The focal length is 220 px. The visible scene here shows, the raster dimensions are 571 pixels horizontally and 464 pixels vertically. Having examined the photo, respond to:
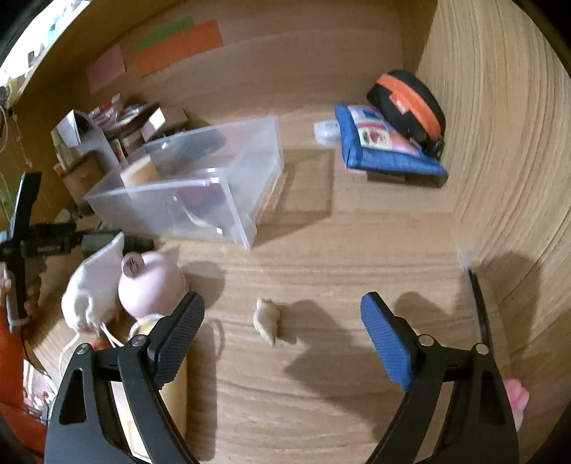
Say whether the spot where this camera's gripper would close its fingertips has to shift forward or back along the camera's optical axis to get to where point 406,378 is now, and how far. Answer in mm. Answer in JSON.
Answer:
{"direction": "back", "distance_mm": 75}

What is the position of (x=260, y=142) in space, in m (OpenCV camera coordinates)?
(-0.023, -0.099, 0.215)

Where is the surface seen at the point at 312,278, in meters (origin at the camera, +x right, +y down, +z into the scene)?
(0.024, 0.033, 0.172)

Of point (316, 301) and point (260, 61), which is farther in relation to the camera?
point (260, 61)

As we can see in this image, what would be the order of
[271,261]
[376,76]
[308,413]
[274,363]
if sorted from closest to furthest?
[308,413], [274,363], [271,261], [376,76]

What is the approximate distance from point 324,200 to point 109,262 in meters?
0.233

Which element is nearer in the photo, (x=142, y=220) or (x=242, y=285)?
(x=242, y=285)

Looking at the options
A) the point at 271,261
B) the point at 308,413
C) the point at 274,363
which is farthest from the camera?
the point at 271,261

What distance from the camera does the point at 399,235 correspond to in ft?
0.621

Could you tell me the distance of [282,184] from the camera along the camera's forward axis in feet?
0.905

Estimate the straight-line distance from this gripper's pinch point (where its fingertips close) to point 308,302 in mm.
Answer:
36

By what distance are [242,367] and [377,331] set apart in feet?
0.300

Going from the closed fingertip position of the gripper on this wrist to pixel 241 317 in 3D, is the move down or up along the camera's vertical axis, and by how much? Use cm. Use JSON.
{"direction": "down", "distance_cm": 2.3}

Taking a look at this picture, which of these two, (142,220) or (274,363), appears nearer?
(274,363)

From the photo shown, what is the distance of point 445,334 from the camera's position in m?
0.115

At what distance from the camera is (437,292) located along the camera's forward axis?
14.0 centimetres

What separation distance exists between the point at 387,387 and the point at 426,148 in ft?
0.812

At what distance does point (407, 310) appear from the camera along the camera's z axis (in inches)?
5.38

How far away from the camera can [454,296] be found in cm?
13.4

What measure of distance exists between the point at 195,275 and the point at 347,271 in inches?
5.32

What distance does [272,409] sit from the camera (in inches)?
4.12

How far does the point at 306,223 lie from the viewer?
218mm

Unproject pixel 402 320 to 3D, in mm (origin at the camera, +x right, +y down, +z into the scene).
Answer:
(51, 35, 79)

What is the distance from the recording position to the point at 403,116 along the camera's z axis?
0.195m

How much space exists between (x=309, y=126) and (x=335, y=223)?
256 mm

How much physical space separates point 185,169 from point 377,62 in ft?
1.273

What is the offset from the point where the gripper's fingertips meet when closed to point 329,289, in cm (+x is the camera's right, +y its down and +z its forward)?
(3.5, 0.3, 3.3)
